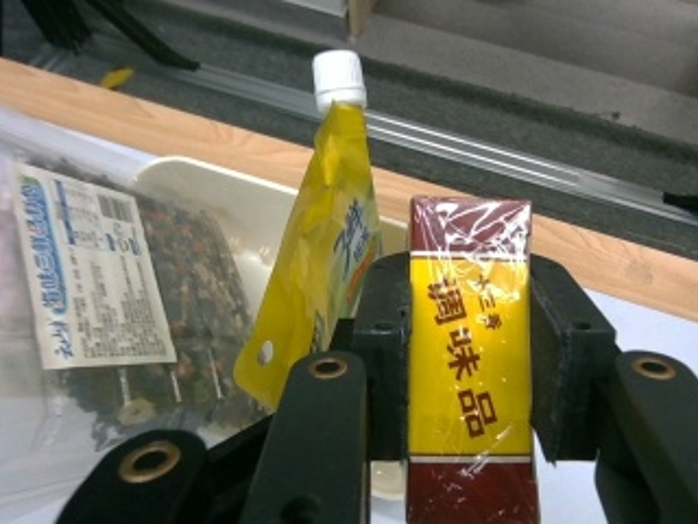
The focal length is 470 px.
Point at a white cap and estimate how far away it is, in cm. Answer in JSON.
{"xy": [334, 70], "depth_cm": 18.3}
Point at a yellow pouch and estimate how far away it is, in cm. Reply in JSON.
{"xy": [330, 247], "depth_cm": 16.7}
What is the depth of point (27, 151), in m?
0.214
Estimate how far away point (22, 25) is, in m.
1.376
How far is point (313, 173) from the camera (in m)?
0.153
